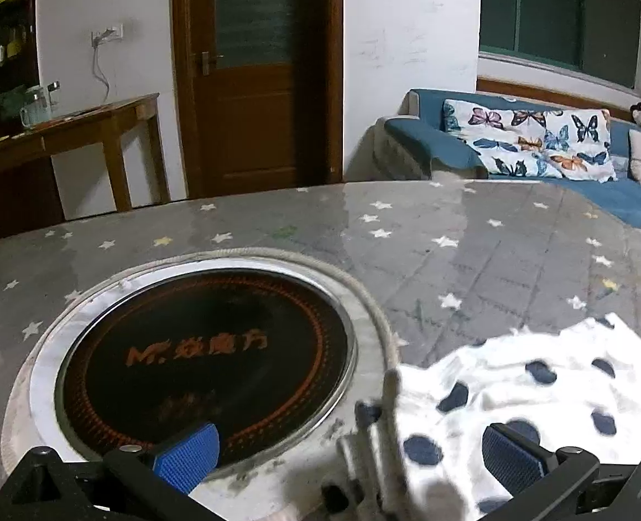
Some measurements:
In this picture, how far from the camera is point (595, 82)?
[a] 1.3 m
[b] 2.5 m
[b] 2.5 m
When you look at this picture and think about how far things are from the camera, which would you say is nearer, point (327, 270) or point (448, 86)?
[a] point (448, 86)
[b] point (327, 270)
[b] point (327, 270)
the camera and point (503, 29) less than 2 m apart?
[a] Yes
[b] No
[b] No
Say the depth of point (8, 357).
0.3 m
